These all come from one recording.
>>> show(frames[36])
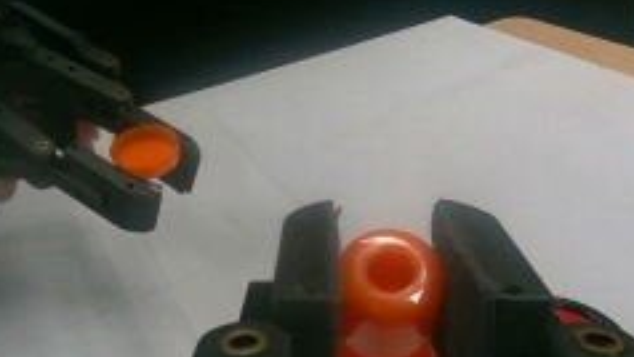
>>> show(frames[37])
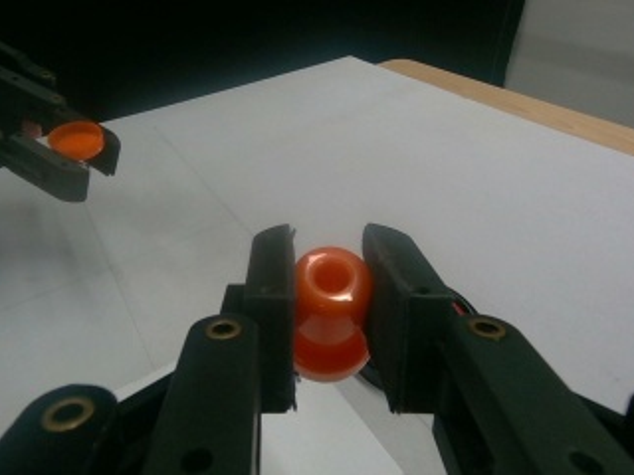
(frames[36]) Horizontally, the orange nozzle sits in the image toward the left.
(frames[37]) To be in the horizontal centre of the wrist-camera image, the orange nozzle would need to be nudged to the right.
